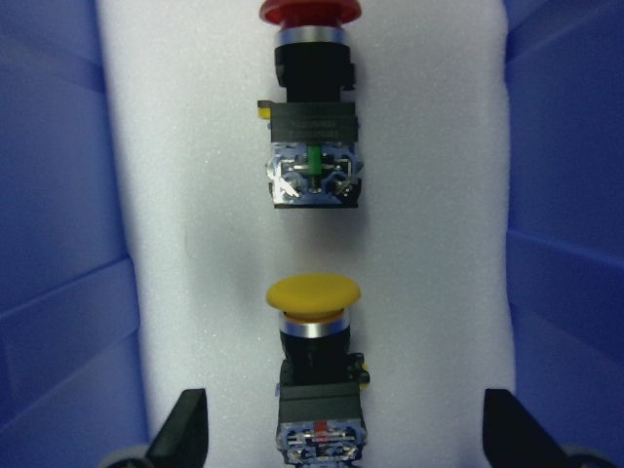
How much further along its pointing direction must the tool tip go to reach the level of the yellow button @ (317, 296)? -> approximately 21mm
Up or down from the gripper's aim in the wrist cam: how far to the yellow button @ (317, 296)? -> 31mm up
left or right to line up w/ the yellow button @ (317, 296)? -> left
